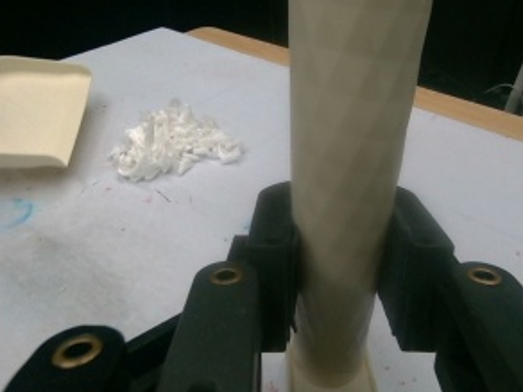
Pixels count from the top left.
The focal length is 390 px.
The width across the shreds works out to 11.0 cm.
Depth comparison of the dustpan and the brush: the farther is the dustpan.
